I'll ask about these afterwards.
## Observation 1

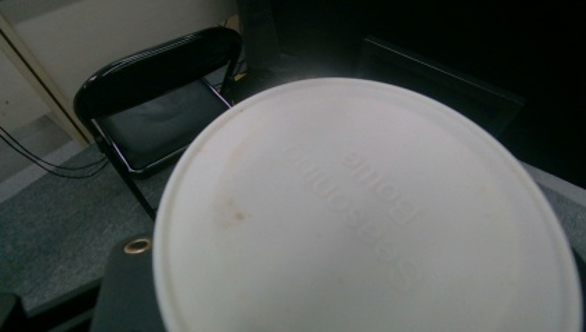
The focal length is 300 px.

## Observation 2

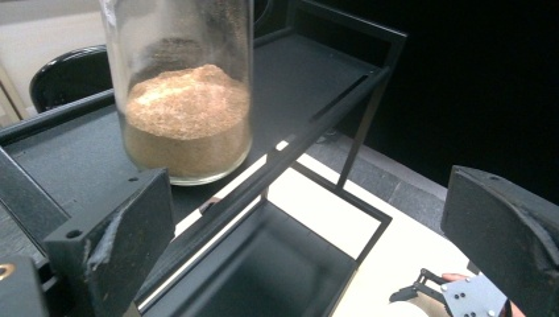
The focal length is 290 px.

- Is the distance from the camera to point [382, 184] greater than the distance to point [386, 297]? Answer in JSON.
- {"value": true}
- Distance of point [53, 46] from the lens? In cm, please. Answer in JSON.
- {"value_cm": 130}
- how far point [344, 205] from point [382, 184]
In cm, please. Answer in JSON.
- {"value_cm": 112}
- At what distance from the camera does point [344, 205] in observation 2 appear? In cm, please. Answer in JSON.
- {"value_cm": 57}
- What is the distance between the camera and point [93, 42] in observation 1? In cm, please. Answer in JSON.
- {"value_cm": 133}
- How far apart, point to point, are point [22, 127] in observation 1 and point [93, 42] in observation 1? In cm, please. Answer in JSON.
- {"value_cm": 50}
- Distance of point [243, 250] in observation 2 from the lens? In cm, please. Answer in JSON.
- {"value_cm": 44}
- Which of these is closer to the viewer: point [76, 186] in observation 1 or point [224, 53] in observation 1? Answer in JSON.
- {"value": "point [224, 53] in observation 1"}
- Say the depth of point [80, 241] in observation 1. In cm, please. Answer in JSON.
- {"value_cm": 122}
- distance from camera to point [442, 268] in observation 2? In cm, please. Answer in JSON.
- {"value_cm": 50}
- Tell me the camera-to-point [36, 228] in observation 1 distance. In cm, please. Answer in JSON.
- {"value_cm": 125}
